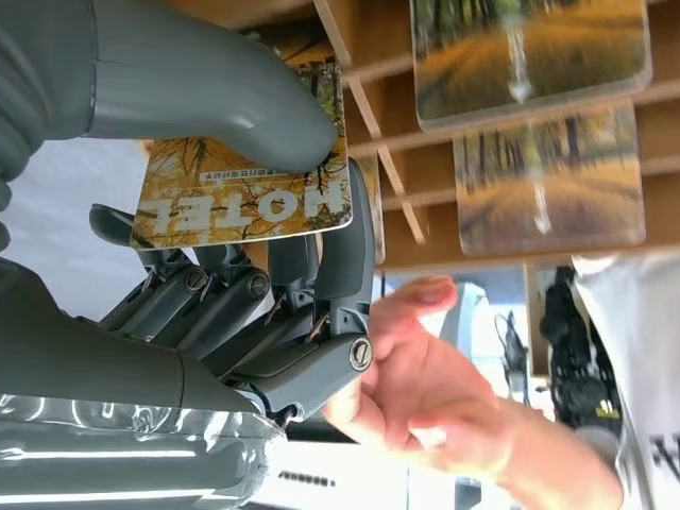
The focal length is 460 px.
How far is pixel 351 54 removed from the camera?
0.337ft

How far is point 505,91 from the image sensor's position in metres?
0.086

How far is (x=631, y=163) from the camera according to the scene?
0.099 meters

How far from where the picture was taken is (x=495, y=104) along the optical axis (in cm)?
8.7

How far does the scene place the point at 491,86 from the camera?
0.287ft

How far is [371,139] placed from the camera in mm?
113

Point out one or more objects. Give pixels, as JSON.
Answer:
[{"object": "card", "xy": [242, 187]}]

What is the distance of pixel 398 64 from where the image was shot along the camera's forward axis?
0.326 ft
